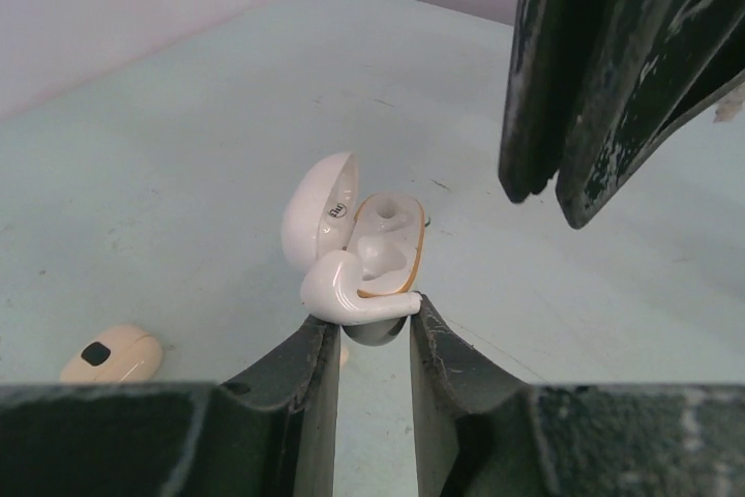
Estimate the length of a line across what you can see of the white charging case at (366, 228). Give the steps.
Real span ~ 4.0 cm
Opposite edges: (291, 198), (422, 251)
Span in the image = sqrt((422 - 291)**2 + (251 - 198)**2) = 141 px
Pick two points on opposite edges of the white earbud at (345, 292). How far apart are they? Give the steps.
Real span ~ 2.4 cm
Opposite edges: (310, 270), (389, 319)
Span in the image = sqrt((389 - 310)**2 + (319 - 270)**2) = 93 px
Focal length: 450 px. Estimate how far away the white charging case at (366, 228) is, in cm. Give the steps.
Depth = focal length * real span / span in the image = 450 * 4.0 / 141 = 12.8 cm
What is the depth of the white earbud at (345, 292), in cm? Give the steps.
Depth = focal length * real span / span in the image = 450 * 2.4 / 93 = 11.6 cm
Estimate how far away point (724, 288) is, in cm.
30.6
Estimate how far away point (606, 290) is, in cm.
30.8
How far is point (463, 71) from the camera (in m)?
0.505
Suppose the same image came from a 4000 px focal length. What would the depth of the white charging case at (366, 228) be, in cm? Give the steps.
Depth = focal length * real span / span in the image = 4000 * 4.0 / 141 = 113.5 cm
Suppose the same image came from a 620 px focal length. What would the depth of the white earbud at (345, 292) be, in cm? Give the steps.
Depth = focal length * real span / span in the image = 620 * 2.4 / 93 = 16.0 cm
